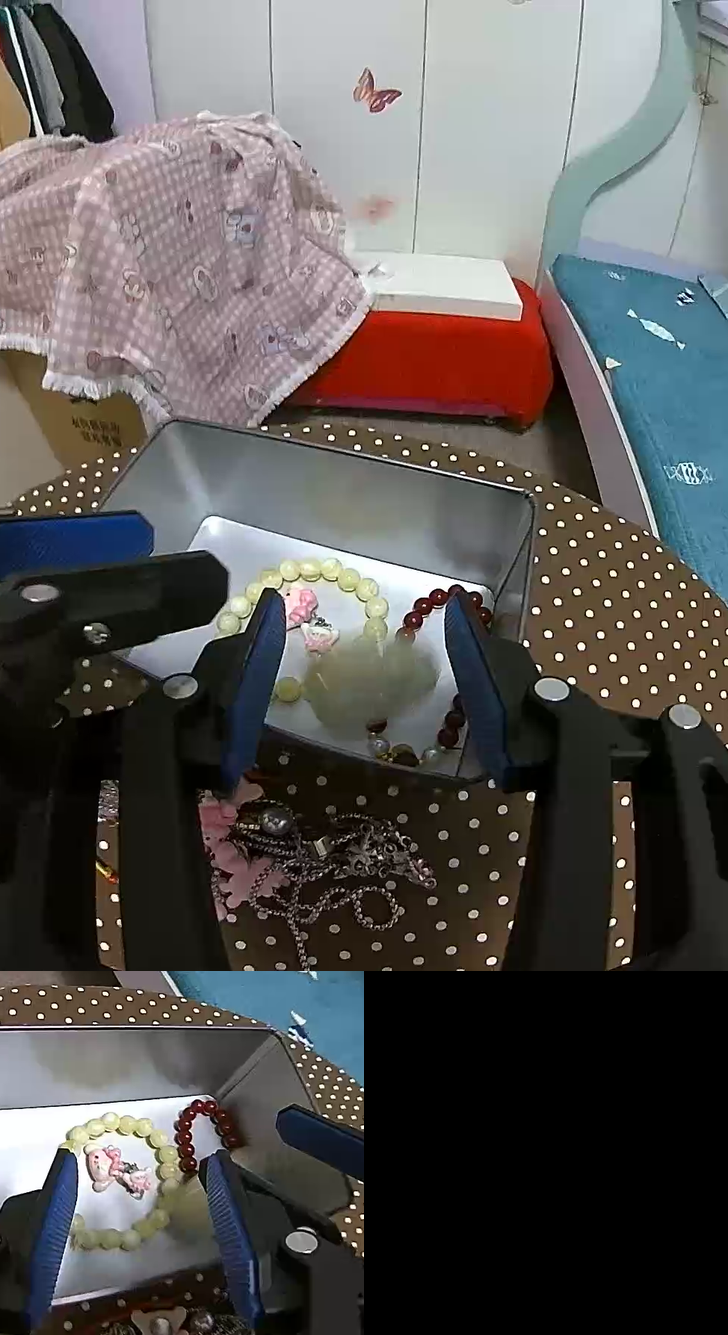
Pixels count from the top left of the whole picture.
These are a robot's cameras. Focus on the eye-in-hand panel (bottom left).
Operator: The spot at (x=345, y=1101) and the silver tin box near (x=107, y=1063): which one is nearer to the camera?
Robot: silver tin box near (x=107, y=1063)
Operator: Of the pink charm near (x=114, y=1170) and the spot at (x=183, y=971), which lies nearer to the camera?
Robot: pink charm near (x=114, y=1170)
Operator: Estimate depth: the spot at (x=108, y=1304). (in m) Digits only.
Robot: 0.181
